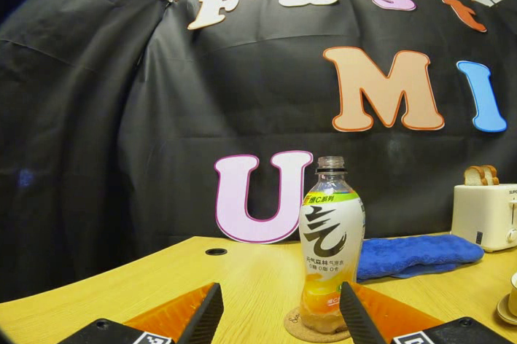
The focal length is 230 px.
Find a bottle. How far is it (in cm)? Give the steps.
Location: (330, 210)
Edges: (301, 245), (361, 245)
Size in the image = 361 - 301 = 60 px
Physical size ≈ 5.4 cm
Distance from the camera = focal length × physical size / size in the image = 230 × 5.4 / 60 = 20.7 cm
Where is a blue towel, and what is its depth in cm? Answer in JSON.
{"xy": [408, 257], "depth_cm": 35.2}
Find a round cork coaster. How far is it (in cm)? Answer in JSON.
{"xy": [294, 326], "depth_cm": 22.5}
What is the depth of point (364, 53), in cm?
59.2
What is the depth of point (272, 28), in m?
0.66
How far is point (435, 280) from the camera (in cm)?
30.9
